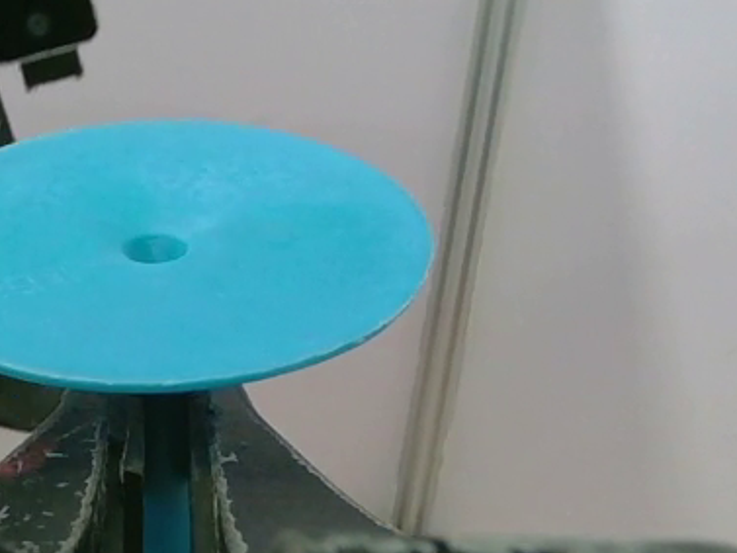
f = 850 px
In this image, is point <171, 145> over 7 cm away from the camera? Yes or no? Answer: Yes.
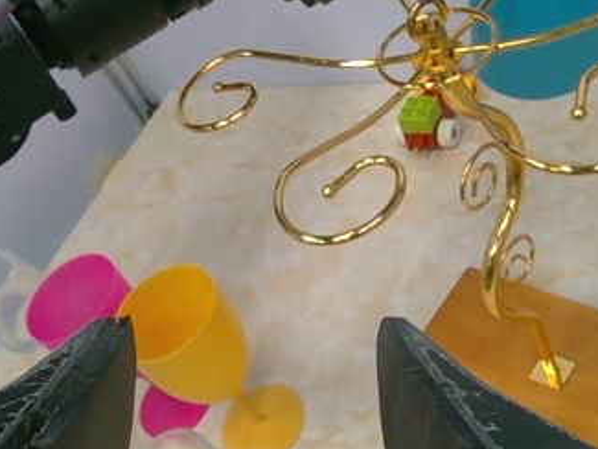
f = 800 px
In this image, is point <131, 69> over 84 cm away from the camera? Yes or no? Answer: Yes.
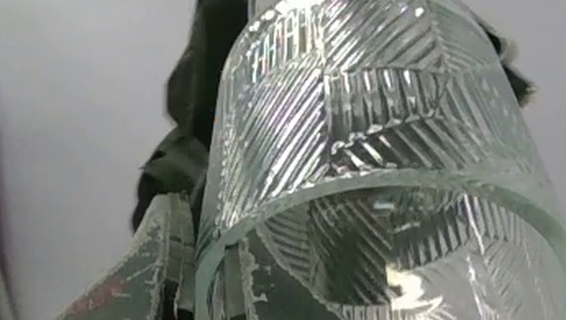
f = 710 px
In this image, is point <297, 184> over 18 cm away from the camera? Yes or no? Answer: No.
